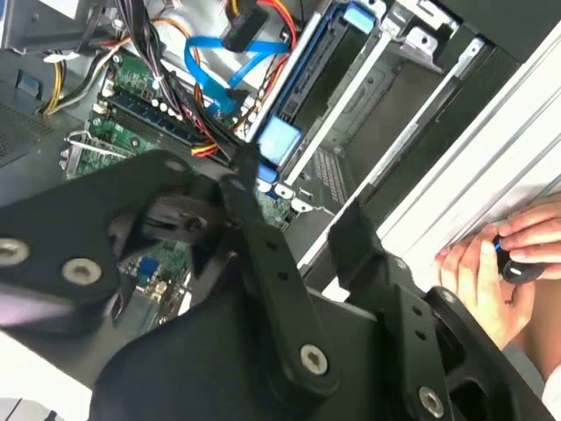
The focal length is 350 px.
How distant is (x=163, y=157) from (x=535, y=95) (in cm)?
39.7

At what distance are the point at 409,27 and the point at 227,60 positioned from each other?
0.206 m

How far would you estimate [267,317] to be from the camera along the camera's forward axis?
6.8 cm

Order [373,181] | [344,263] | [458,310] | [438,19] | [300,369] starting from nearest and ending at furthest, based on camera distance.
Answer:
[300,369] → [458,310] → [344,263] → [438,19] → [373,181]

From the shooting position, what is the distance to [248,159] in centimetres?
13.6

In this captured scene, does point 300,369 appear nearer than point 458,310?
Yes

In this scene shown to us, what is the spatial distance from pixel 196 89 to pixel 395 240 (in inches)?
11.77

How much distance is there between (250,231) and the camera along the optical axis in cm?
8.8

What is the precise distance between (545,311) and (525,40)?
20.92 inches

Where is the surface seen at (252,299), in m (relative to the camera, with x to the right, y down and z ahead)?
(-0.006, 0.020, 0.076)

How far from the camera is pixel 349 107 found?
358 millimetres

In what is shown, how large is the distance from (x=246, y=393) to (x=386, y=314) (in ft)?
0.151

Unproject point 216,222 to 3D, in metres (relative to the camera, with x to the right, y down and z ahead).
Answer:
(-0.018, 0.004, 0.102)

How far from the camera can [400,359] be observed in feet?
0.237

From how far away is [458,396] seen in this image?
9.2cm

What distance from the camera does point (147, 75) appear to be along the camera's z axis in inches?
13.39

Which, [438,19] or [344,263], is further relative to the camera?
[438,19]

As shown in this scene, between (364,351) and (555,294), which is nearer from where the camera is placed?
(364,351)

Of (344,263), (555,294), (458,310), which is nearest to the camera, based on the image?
(458,310)

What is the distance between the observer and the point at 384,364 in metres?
0.076

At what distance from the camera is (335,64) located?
7.96 inches

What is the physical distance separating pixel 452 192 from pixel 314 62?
0.926ft

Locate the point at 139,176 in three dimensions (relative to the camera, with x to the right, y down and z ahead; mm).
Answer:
(-37, -9, 92)
